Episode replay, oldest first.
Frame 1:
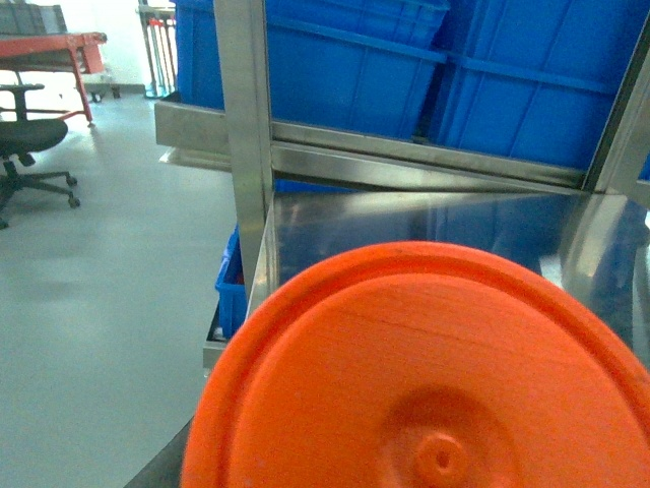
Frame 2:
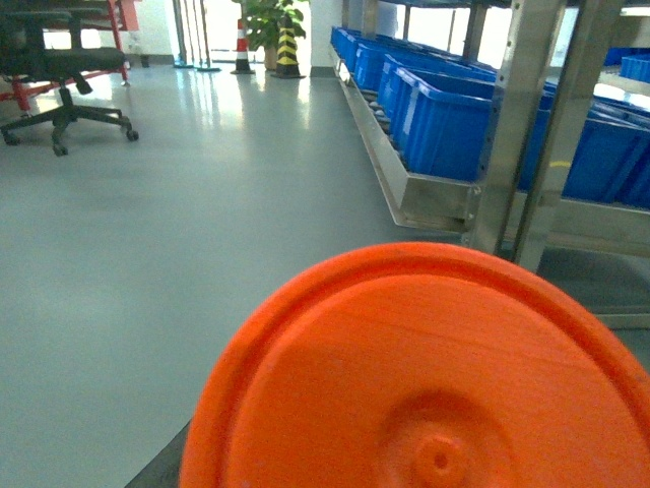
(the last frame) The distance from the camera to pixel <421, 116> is eighty-one centimetres.
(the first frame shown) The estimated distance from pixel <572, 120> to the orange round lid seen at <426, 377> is eighty-two centimetres.
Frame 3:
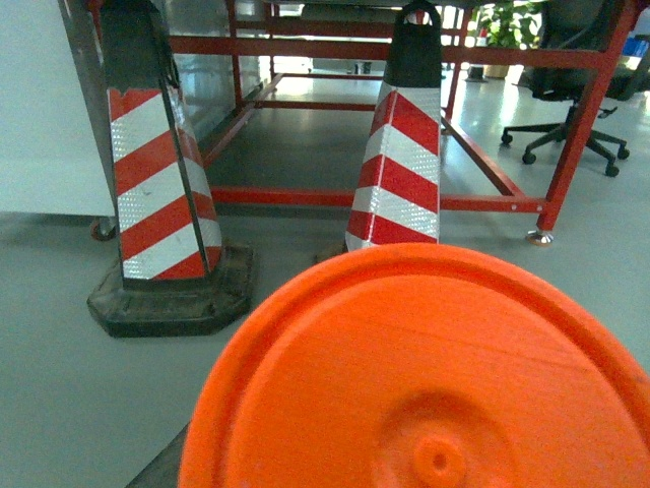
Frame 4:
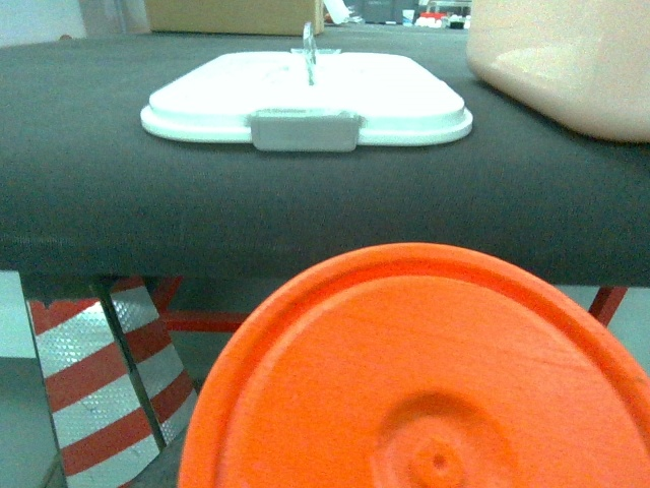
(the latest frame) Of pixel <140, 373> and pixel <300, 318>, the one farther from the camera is pixel <140, 373>.
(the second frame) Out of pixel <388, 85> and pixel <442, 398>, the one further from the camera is pixel <388, 85>.
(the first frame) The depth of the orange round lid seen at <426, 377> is seven centimetres.
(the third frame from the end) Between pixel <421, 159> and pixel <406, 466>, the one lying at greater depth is pixel <421, 159>.
